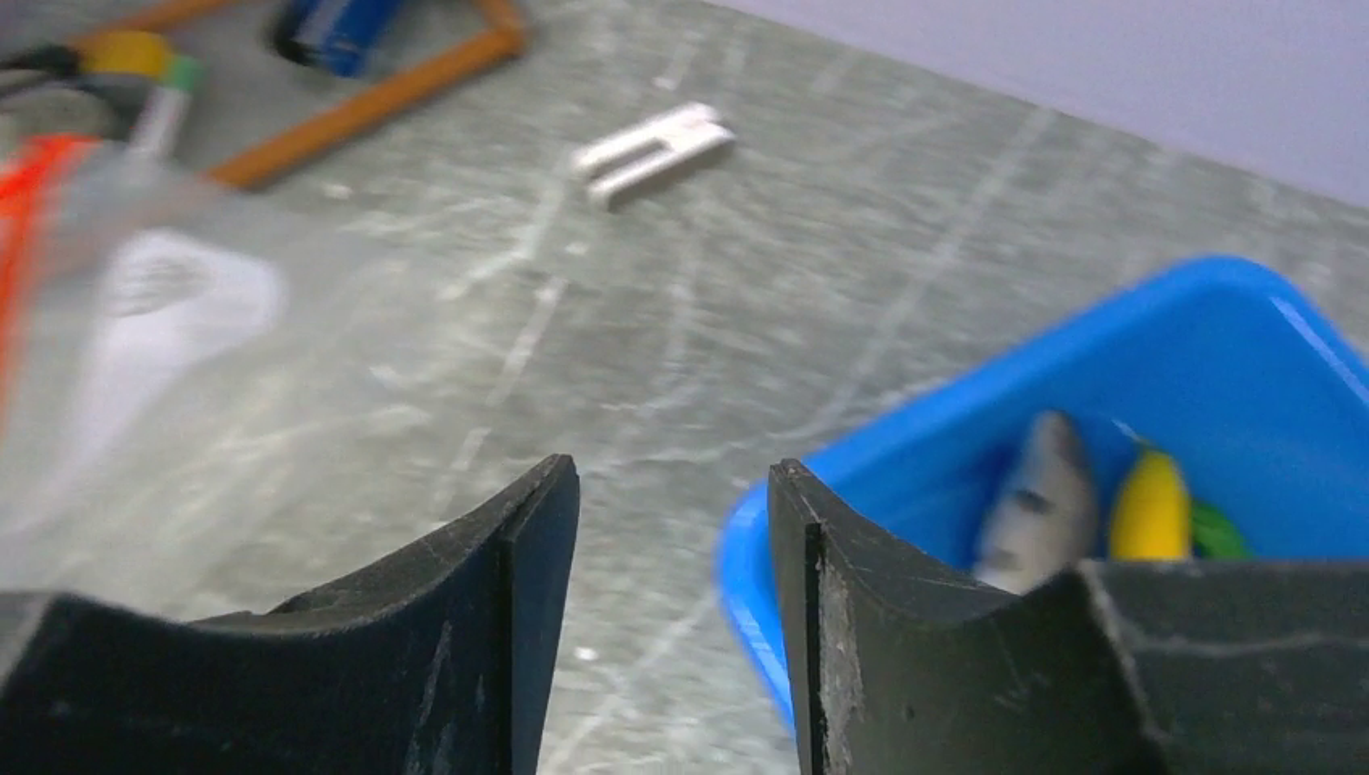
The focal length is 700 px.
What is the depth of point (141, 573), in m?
0.40
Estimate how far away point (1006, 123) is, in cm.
51.9
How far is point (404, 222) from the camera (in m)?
0.49
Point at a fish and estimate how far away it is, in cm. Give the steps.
Pixel: (1038, 533)
Endpoints: (1001, 486), (1098, 533)
Size in the image = √((1098 − 1001)² + (533 − 486)²) = 108 px
True size ≈ 5.7 cm
Distance from the camera = focal length × true size ÷ size in the image = 700 × 5.7 ÷ 108 = 36.9 cm
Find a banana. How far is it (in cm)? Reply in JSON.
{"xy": [1153, 528], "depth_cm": 37.9}
